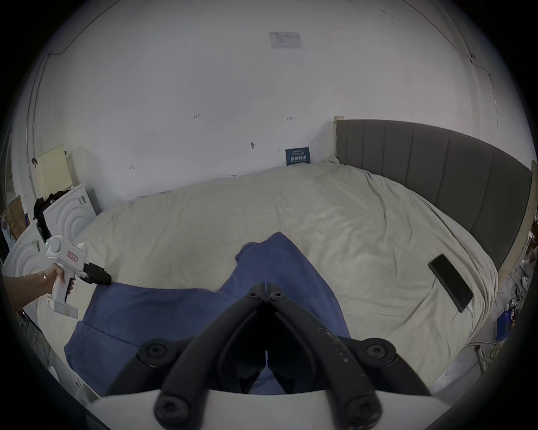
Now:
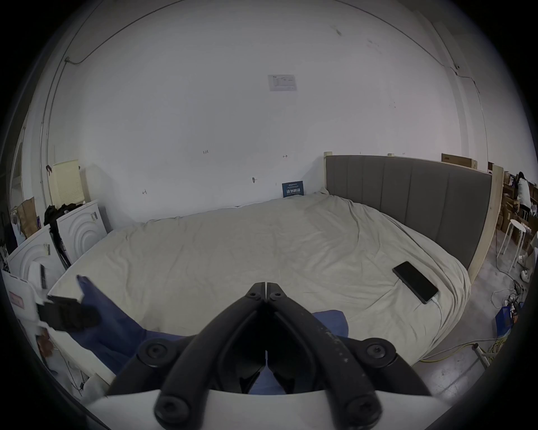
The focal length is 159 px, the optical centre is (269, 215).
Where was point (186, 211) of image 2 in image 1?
[177, 184]
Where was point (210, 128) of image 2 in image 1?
[201, 89]
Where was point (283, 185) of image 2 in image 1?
[287, 151]
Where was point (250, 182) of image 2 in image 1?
[248, 149]
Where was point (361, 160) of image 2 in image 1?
[383, 125]
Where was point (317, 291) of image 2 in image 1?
[341, 297]
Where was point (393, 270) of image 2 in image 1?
[430, 265]
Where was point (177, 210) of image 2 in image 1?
[167, 184]
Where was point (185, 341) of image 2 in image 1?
on the gripper
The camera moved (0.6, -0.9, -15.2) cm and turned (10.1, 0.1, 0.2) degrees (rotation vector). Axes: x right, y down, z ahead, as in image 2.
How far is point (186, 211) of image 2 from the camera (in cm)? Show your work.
In image 1: (177, 184)
Lens distortion: too large to triangulate
Depth ≈ 121.5 cm
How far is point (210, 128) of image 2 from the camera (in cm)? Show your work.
In image 1: (201, 89)
Lens distortion: too large to triangulate
Depth ≈ 104.5 cm
